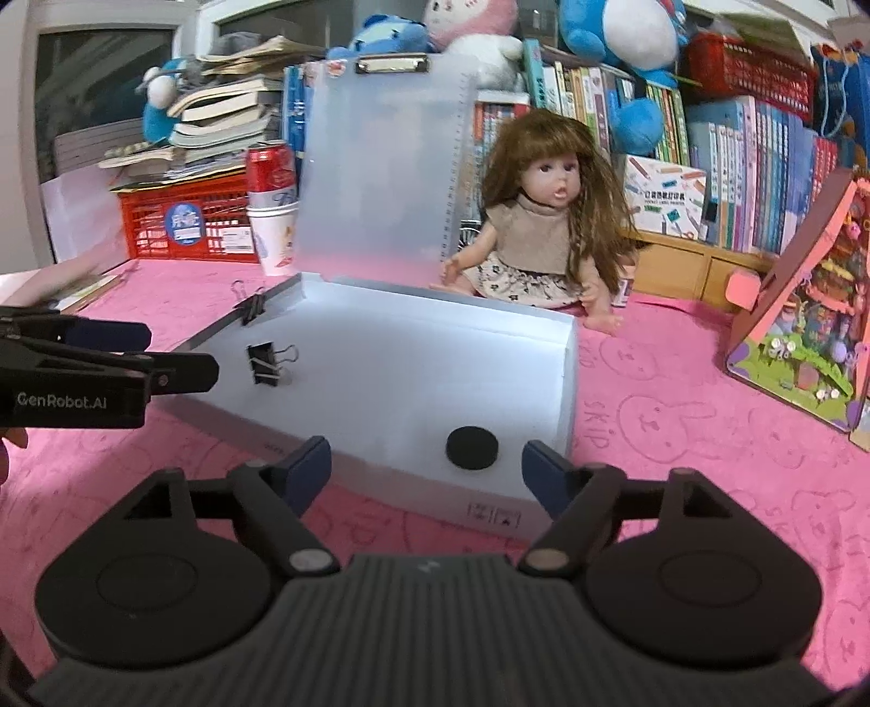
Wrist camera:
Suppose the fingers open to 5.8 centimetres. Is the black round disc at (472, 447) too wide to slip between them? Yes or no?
No
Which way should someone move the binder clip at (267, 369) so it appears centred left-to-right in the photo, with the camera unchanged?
Right
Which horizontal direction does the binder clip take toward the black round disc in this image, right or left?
Right
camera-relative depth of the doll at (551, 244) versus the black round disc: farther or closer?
Farther
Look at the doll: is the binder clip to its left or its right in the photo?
Left
